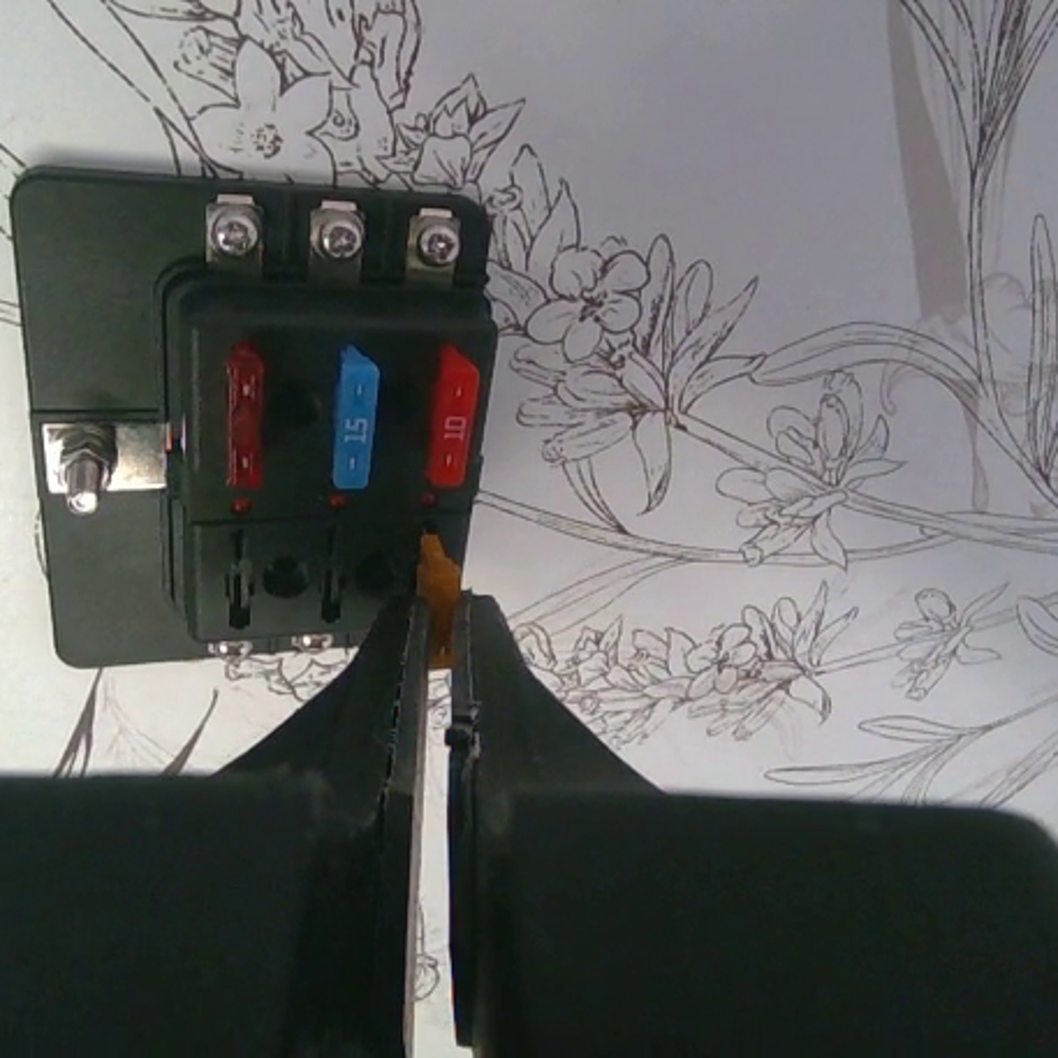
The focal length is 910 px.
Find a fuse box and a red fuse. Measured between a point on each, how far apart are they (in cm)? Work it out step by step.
Fuse box: at (260, 362), depth ≈ 12.5 cm
Red fuse: at (454, 397), depth ≈ 13.6 cm
Gap in the image plane ≈ 2.7 cm
Depth gap = 13.6 - 12.5 = 1.1 cm
Total distance = √(gap in the image plane² + depth gap²) = √(2.7² + 1.1²) = 2.9 cm
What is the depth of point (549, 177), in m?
0.149
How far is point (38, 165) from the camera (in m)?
0.127
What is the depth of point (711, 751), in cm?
23.5
